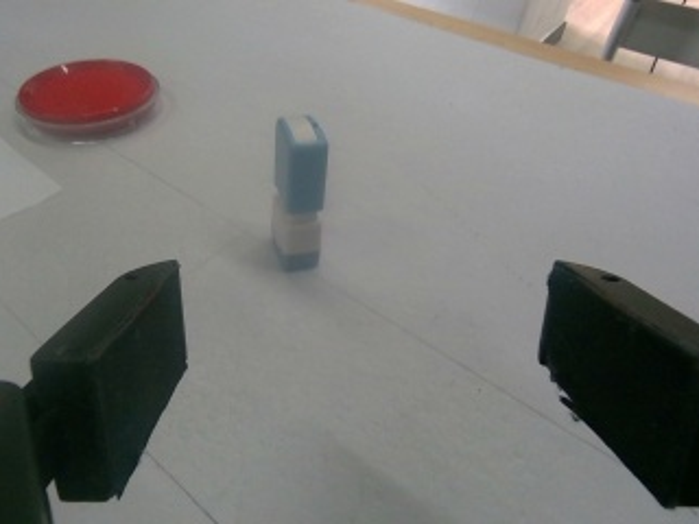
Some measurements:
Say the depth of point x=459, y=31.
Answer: 467 millimetres
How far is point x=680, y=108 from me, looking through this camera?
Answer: 347 millimetres
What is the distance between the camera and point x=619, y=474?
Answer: 157 millimetres
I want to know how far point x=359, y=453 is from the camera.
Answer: 151 millimetres
